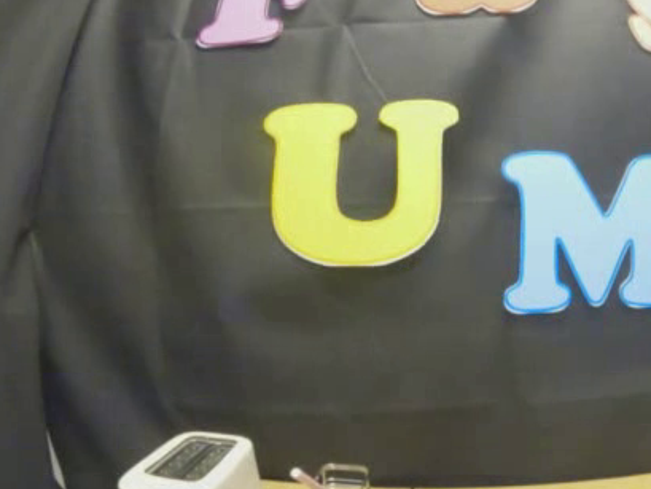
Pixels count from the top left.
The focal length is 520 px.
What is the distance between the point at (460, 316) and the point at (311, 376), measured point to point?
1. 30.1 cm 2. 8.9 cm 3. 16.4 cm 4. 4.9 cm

1

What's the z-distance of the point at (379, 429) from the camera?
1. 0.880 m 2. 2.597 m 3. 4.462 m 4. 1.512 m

1

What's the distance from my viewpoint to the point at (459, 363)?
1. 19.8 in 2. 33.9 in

2

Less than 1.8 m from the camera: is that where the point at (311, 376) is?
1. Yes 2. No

1

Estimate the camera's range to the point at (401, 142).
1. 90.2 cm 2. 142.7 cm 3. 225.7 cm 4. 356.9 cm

1

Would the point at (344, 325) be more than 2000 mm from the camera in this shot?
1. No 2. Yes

1

